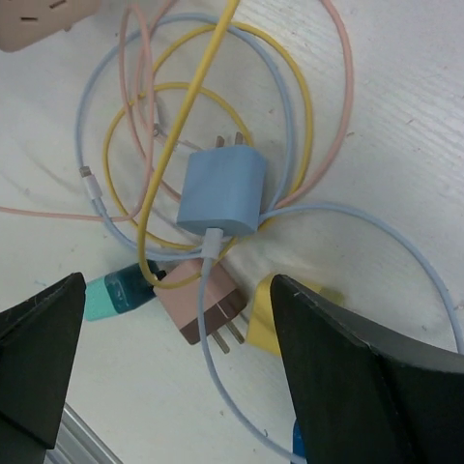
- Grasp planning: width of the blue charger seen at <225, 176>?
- 0.041 metres
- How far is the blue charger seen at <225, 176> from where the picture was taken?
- 0.195 metres
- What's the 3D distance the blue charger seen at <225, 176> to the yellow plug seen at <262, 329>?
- 0.086 metres
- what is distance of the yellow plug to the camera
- 0.211 metres
